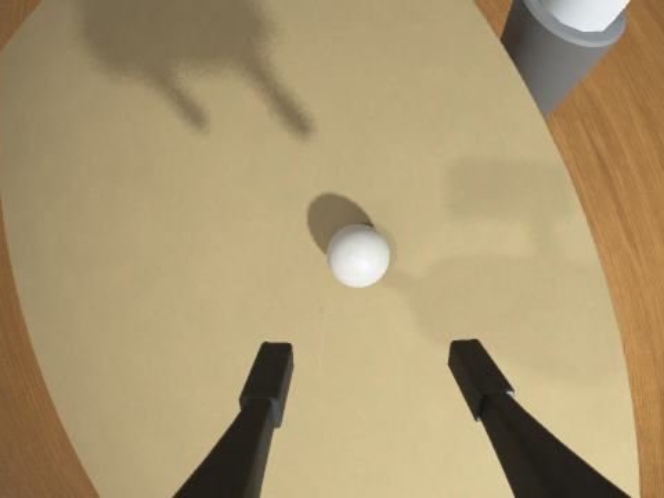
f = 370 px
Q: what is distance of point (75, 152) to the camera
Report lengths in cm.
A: 32.9 centimetres
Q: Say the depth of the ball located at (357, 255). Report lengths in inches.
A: 8.5 inches
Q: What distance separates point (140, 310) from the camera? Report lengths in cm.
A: 30.7 centimetres
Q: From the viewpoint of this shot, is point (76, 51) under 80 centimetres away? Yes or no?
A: yes
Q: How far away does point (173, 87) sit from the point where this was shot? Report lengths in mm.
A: 293 millimetres
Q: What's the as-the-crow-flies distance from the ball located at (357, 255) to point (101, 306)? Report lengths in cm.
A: 27.2 centimetres
